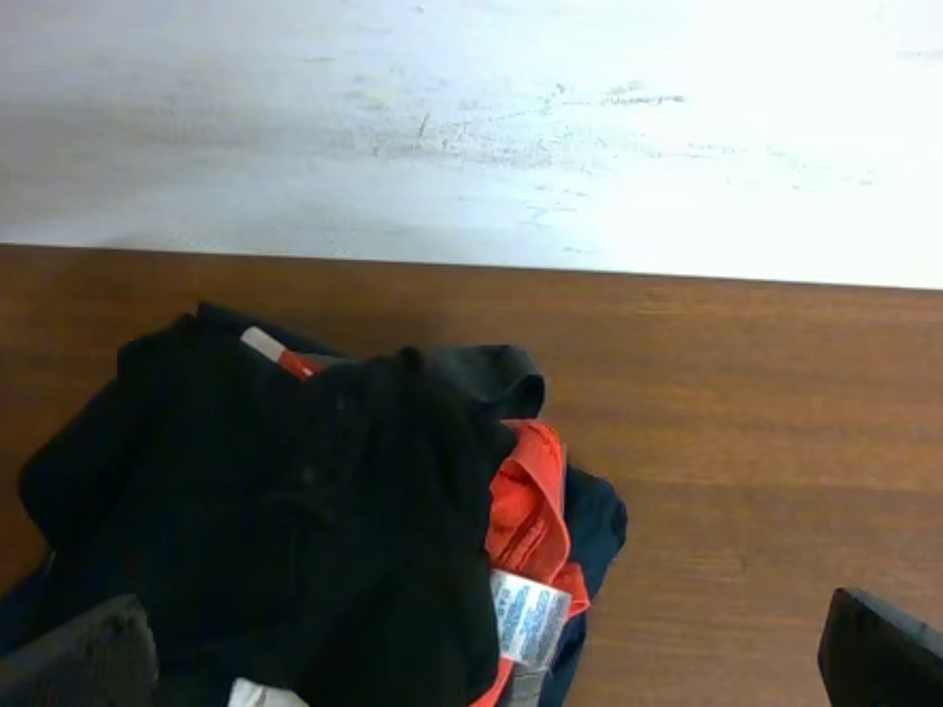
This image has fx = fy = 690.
Query: What's the remaining forward stroke to the black garment located at (252, 497)?
Result: 16.5 cm
Query: Left or right: which way must the jaws travel to line up with the black garment located at (252, 497)?
Result: Left
